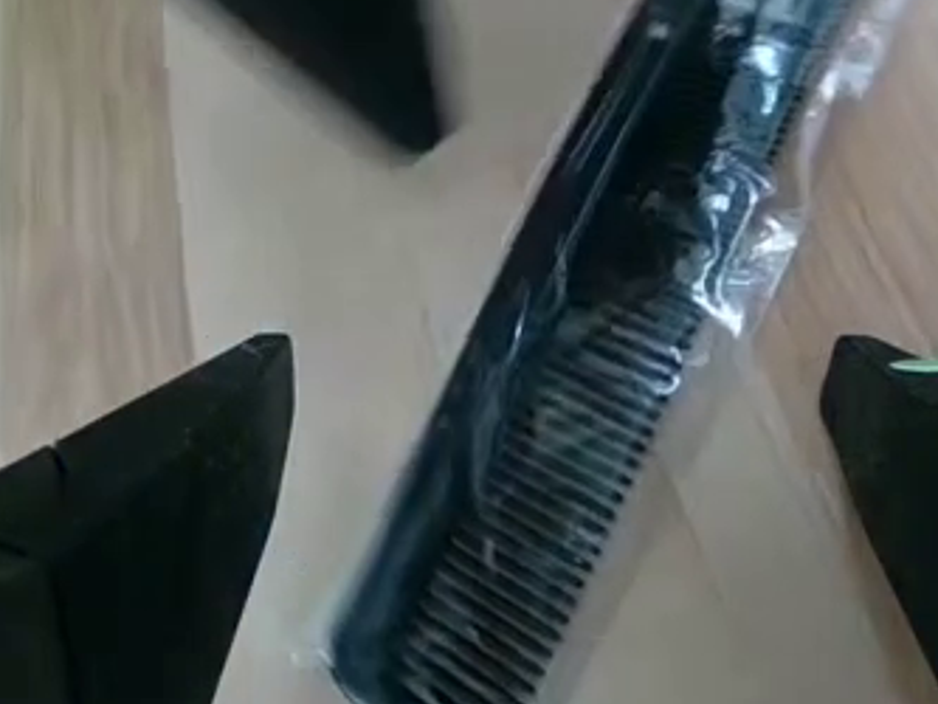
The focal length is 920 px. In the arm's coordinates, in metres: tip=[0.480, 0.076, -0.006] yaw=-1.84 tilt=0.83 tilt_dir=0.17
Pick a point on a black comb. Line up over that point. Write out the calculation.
Black comb: at (607, 288)
Going straight down, the gripper lands at: (582, 382)
Offset right in the image ≈ 0.004 m
Offset up in the image ≈ 0.012 m
Image right, in the arm's axes = (cos(yaw), sin(yaw)) = (cos(-1.84), sin(-1.84)) = (-0.266, -0.964)
Image up, in the arm's axes = (-sin(yaw), cos(yaw)) = (0.964, -0.266)
Move = offset right × image right + offset up × image up = 0.004 × (-0.266, -0.964) + 0.012 × (0.964, -0.266) = (0.011, -0.007) m
Target = tip + move = (0.480, 0.076) + (0.011, -0.007) = (0.491, 0.069) m
Length of the move = √(0.011² + (-0.007)²) = 0.013 m
Already lined up (within 0.02 m)? 0.013 < 0.02, so yes
